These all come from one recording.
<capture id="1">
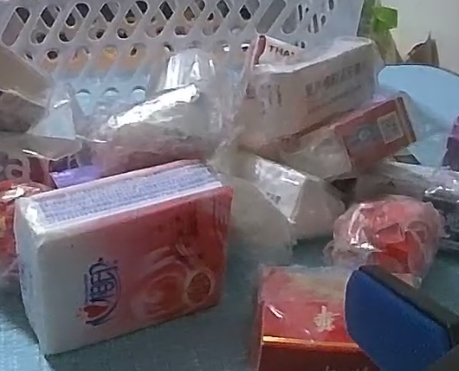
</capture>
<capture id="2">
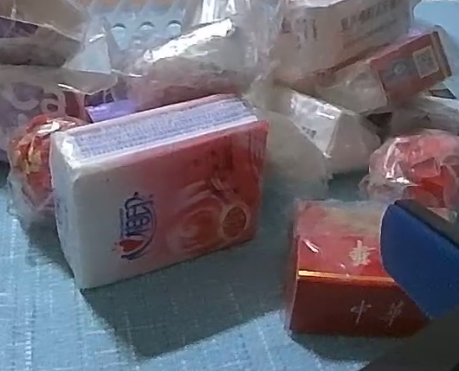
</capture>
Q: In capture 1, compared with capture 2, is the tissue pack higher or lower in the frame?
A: lower
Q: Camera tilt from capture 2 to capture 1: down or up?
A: up
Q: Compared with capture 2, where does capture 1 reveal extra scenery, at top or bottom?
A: top
